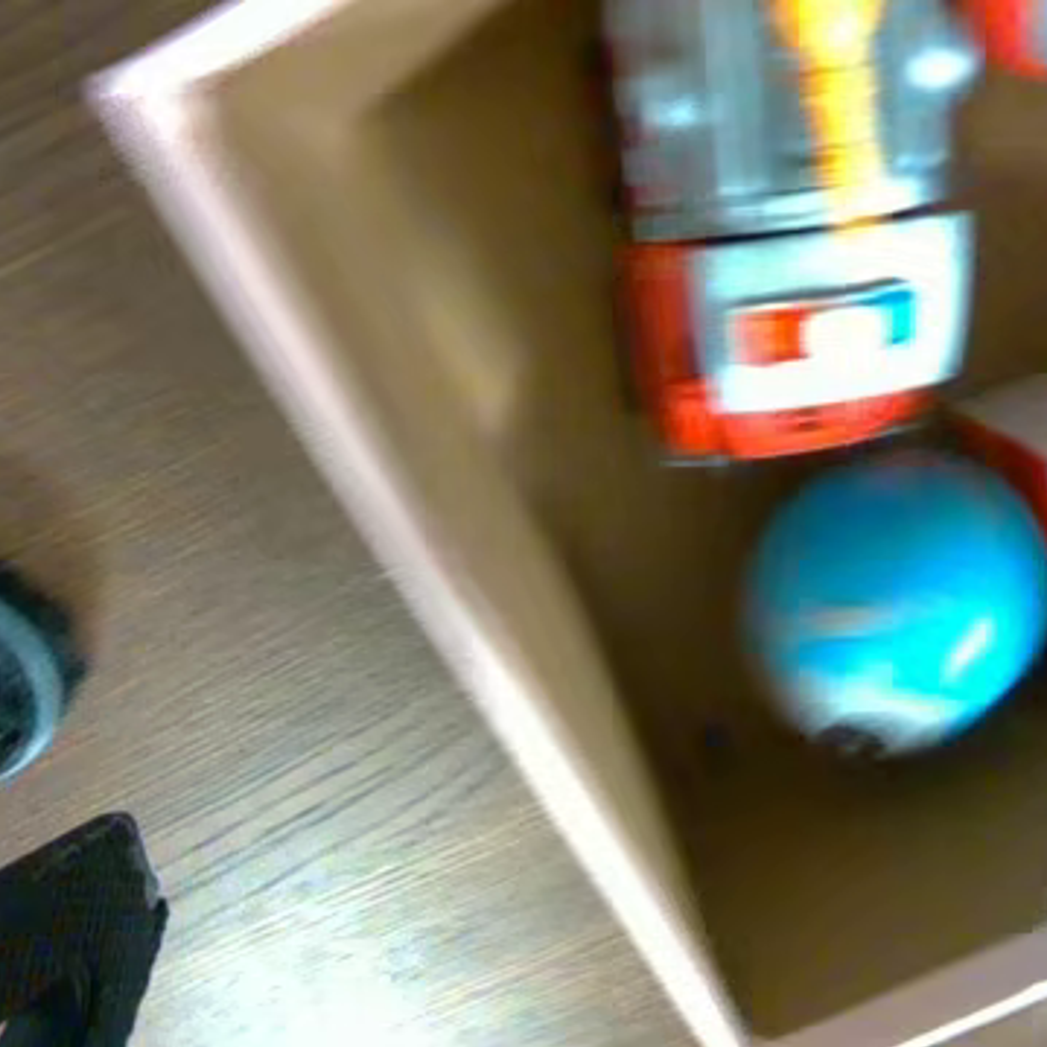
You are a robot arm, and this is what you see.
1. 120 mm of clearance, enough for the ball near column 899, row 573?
yes
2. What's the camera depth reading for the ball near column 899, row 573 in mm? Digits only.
185
